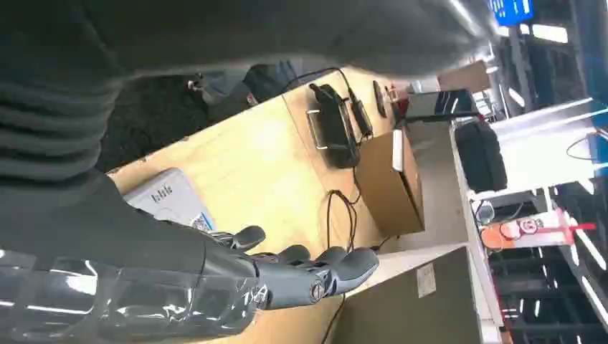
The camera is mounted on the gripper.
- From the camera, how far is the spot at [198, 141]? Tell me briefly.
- Along the camera's viewing axis, the spot at [198, 141] is 37.9cm out.
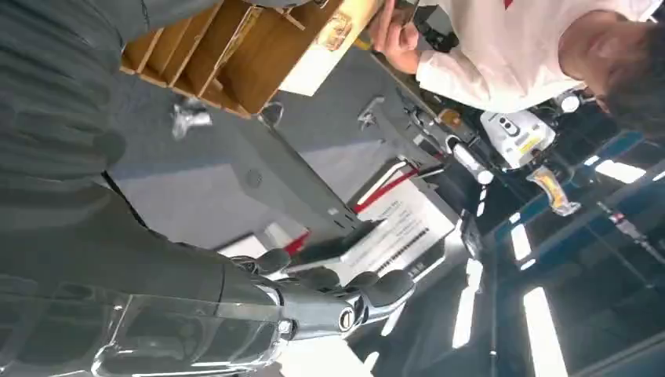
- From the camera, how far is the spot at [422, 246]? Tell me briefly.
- Along the camera's viewing axis, the spot at [422, 246] is 738.2cm out.
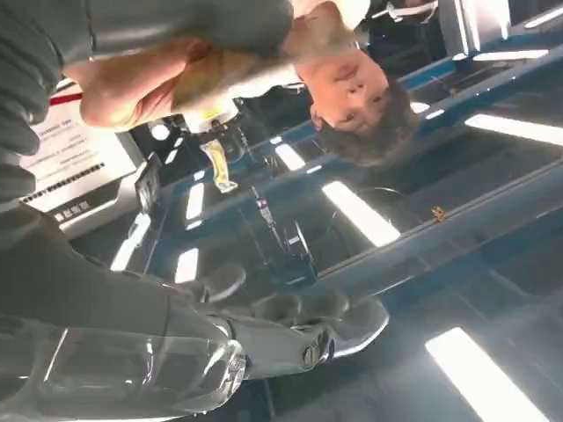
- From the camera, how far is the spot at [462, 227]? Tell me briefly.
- Along the camera's viewing axis, the spot at [462, 227] is 254.6cm out.
